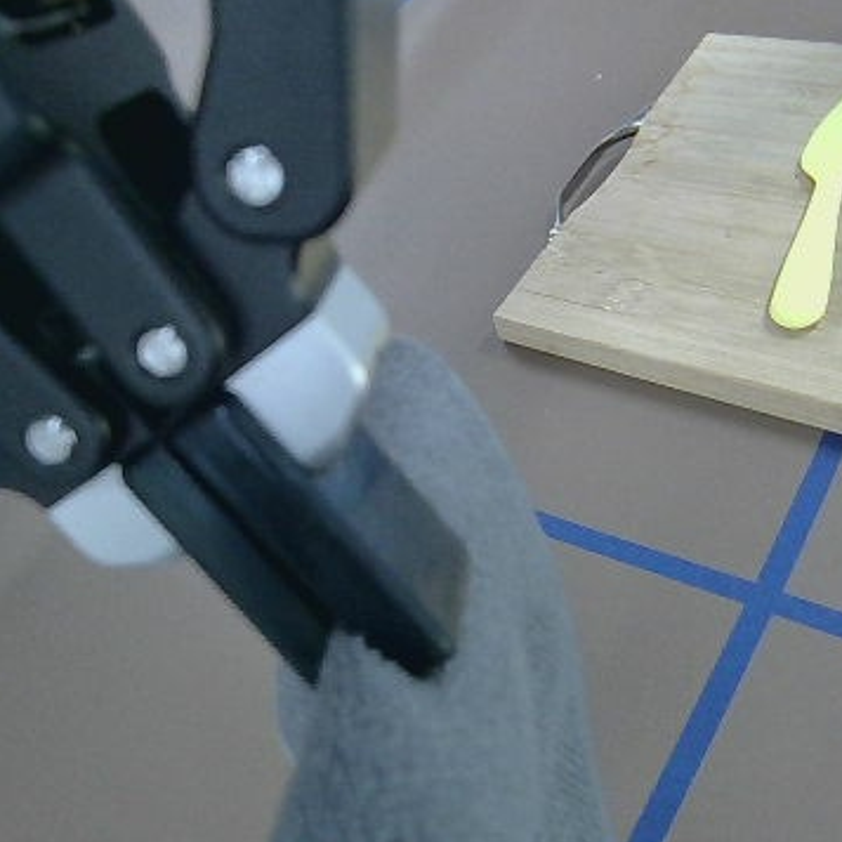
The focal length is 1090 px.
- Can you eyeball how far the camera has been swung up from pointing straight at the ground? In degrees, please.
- 44 deg
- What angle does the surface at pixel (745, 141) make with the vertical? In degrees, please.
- 89 deg
